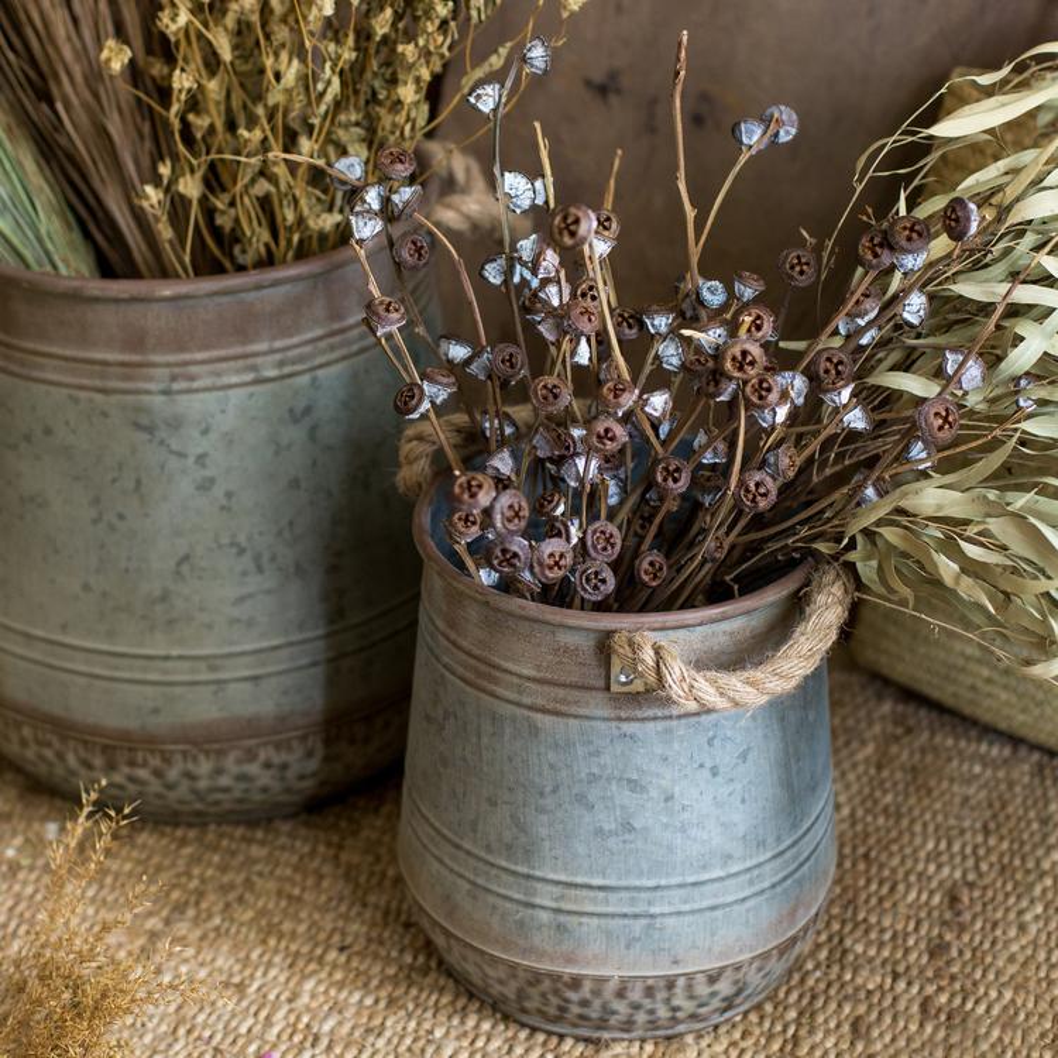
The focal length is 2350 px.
> Teleop here, how wide is the twisted jute rope at (x=742, y=680) so I can set the jaws?
1.7 cm
